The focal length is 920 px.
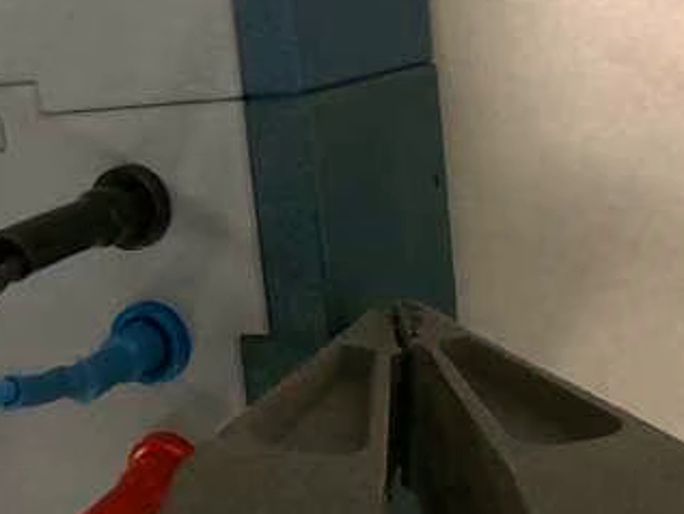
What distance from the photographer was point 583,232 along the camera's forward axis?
0.207m

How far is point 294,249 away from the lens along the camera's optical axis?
0.143 m

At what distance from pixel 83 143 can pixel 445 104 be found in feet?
0.296

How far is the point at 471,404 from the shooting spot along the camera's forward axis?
0.324 feet

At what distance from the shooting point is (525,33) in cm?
20.0

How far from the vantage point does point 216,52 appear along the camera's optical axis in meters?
0.140

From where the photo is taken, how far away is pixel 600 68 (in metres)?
0.196

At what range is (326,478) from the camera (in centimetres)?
8.3

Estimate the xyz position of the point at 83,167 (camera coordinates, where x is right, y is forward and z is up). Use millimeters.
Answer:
(-44, 154, 15)

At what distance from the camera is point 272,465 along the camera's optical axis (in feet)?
0.280

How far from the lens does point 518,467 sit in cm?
8.5

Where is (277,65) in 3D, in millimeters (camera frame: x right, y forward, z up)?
(-10, 137, 29)

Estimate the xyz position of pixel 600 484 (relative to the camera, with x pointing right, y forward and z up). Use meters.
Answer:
(0.023, 0.082, -0.020)

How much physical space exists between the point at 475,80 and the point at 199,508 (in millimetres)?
149
